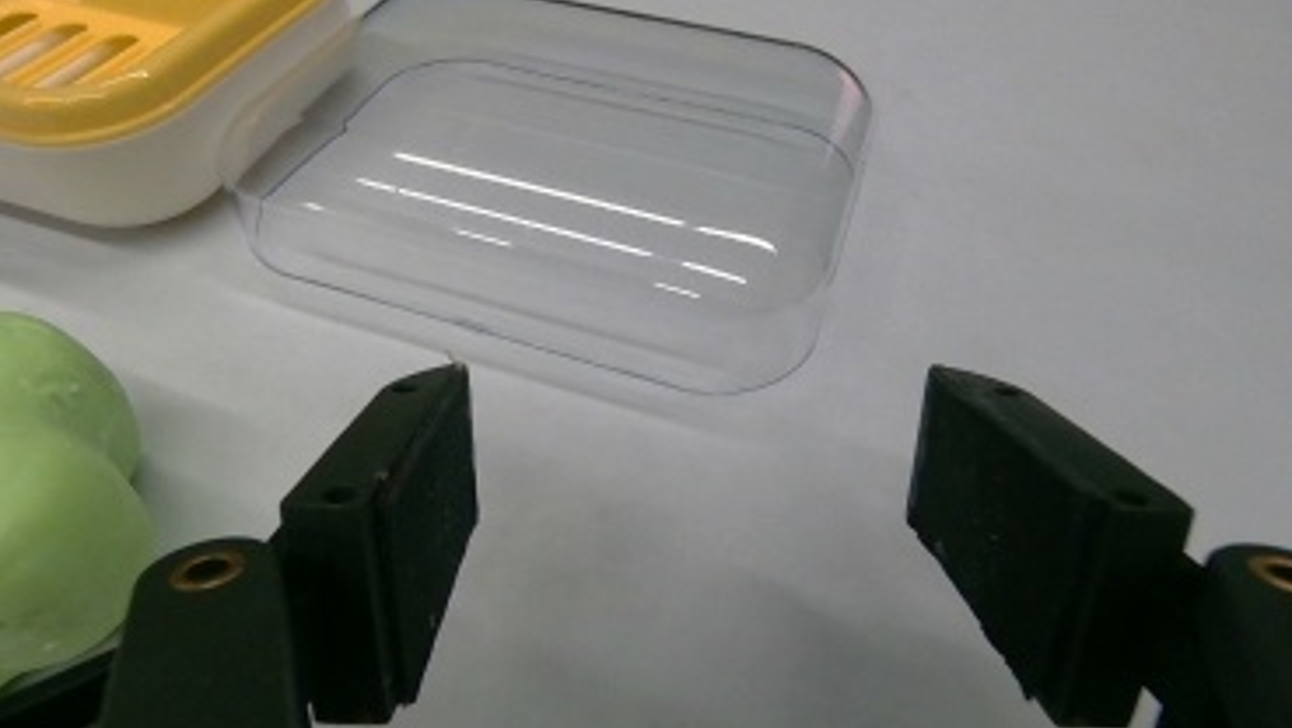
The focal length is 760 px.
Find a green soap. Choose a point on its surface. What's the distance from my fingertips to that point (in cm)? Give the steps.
Where the fingertips would meet: at (689, 436), depth: about 11.2 cm
Green soap: at (19, 523), depth: about 9.2 cm
Forward = object depth - fingertip depth = 9.2 - 11.2 = -2.0 cm
Right of the fingertips: about -8.3 cm
Down from the fingertips: about 1.0 cm
Straight-line distance = sqrt(forward^2 + right^2 + down^2) = sqrt((-2.0)^2 + (-8.3)^2 + 1.0^2) = 8.6 cm
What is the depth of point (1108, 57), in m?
0.23
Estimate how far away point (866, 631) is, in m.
0.12
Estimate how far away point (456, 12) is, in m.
0.24
